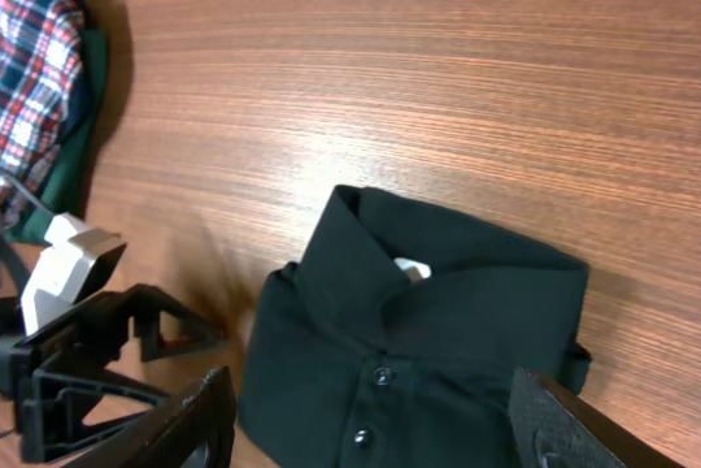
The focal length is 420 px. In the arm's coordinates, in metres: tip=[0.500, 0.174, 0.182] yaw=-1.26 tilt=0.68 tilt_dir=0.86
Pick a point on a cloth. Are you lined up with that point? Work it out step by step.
Cloth: pixel (388, 352)
Where the gripper would land if lowered vertically: (491, 330)
Offset right in the image ≈ -0.063 m
Offset up in the image ≈ -0.017 m
Image right, in the arm's axes = (cos(yaw), sin(yaw)) = (cos(-1.26), sin(-1.26)) = (0.306, -0.952)
Image up, in the arm's axes = (-sin(yaw), cos(yaw)) = (0.952, 0.306)
Move = offset right × image right + offset up × image up = -0.063 × (0.306, -0.952) + (-0.017) × (0.952, 0.306) = (-0.035, 0.055) m
New position = tip + move = (0.500, 0.174) + (-0.035, 0.055) = (0.465, 0.229) m
Length of the move = √((-0.035)² + 0.055²) = 0.065 m
Lined up (within 0.02 m)? 0.065 ≥ 0.02, so no
